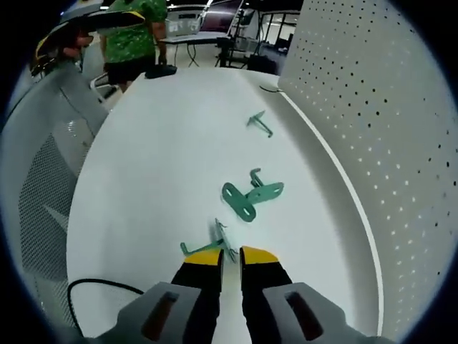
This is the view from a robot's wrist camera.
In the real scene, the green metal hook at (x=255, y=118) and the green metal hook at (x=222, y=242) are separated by 0.20 metres, point to point.
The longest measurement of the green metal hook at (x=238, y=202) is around 0.04 metres.
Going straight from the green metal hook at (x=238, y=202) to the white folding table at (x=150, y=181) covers 0.10 metres.
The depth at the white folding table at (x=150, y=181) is 0.15 metres.
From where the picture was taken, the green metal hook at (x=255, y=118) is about 0.24 metres away.
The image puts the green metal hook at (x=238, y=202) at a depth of 0.14 metres.
